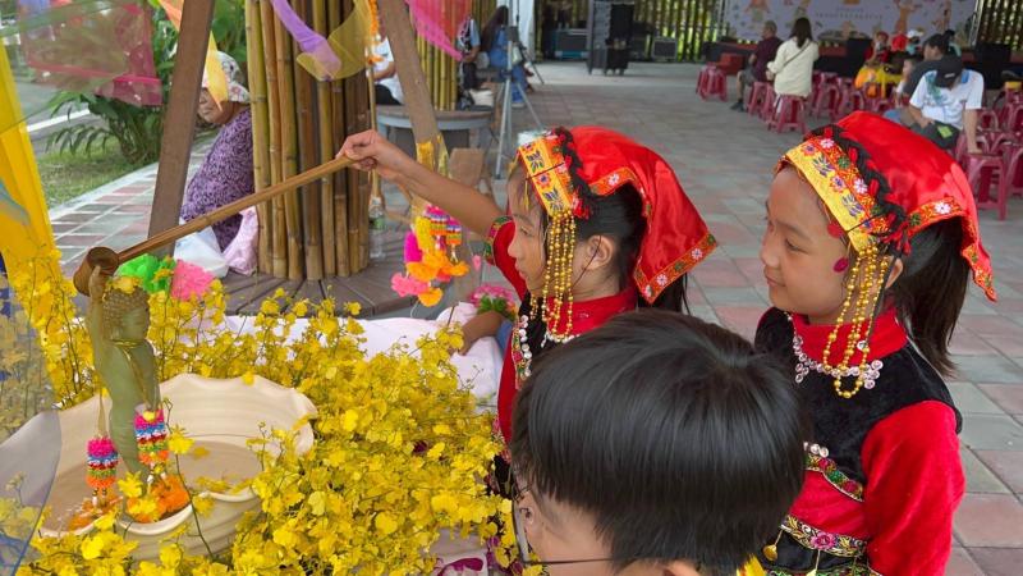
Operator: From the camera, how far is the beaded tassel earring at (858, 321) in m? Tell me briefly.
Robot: The depth at the beaded tassel earring at (858, 321) is 1.48m.
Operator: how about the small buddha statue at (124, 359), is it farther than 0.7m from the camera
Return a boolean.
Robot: true
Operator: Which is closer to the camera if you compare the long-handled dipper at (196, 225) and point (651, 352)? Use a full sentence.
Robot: For the long-handled dipper at (196, 225) versus point (651, 352), closer to the camera is point (651, 352).
